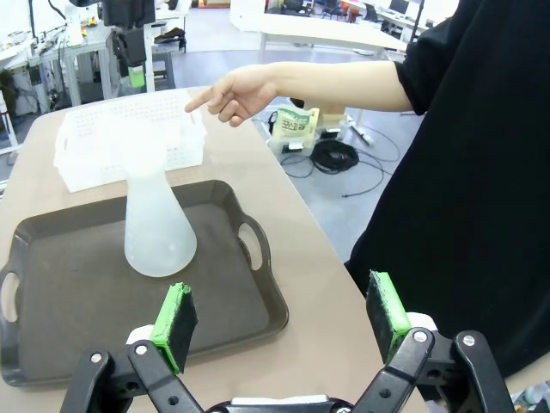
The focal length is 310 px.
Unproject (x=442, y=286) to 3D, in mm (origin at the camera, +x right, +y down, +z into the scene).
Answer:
(205, 90, 342)

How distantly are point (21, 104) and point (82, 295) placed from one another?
2.95 m

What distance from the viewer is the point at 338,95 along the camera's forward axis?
1.468 feet

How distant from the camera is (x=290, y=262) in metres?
0.46

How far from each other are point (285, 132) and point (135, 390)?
1928 millimetres

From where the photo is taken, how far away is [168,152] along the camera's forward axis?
0.53 metres

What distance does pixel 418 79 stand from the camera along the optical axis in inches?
15.41

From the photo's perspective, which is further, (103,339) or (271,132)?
(271,132)

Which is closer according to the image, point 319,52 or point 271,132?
point 271,132

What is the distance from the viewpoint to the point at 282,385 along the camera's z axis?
1.072ft

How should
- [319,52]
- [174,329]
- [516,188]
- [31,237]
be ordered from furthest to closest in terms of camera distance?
[319,52], [31,237], [516,188], [174,329]

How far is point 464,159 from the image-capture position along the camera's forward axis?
0.30 m

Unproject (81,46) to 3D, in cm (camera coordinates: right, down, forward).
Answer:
(-129.4, -110.9, 157.5)

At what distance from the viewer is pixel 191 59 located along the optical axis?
349.5 centimetres

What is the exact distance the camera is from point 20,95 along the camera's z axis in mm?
2010

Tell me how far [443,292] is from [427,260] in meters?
0.05

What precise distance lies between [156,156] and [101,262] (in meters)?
0.20

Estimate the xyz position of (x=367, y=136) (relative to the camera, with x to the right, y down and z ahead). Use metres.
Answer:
(0.757, -0.643, 2.465)

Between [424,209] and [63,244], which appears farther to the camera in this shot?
[63,244]

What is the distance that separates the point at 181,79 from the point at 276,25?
1709mm

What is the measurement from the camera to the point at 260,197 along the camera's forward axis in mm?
545

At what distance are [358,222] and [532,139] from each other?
61.28 inches

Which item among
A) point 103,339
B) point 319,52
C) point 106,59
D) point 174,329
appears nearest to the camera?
point 174,329
